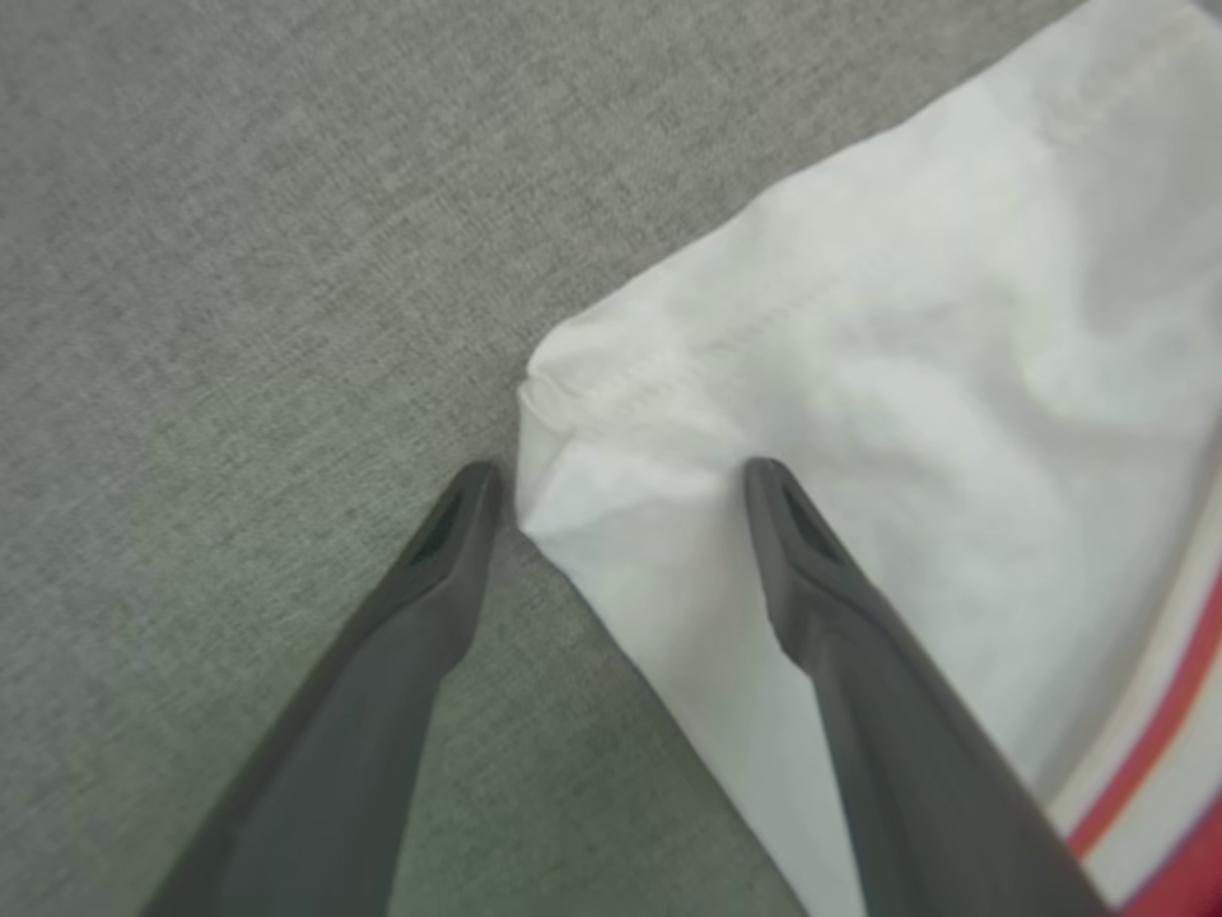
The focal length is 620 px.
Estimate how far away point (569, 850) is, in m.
0.09
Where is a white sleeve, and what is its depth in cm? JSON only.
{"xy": [881, 371], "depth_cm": 9.3}
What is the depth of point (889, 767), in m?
0.06
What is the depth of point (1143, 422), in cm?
9.6
